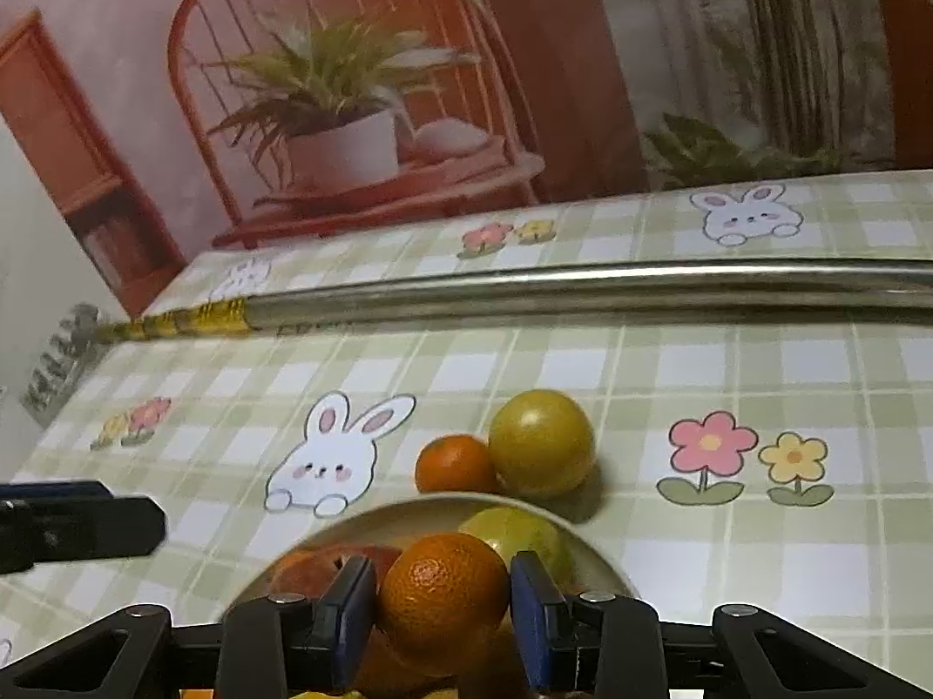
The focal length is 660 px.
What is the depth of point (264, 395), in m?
0.442
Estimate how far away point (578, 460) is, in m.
0.268
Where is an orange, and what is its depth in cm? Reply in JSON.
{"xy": [445, 595], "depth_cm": 13.6}
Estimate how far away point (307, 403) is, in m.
0.416
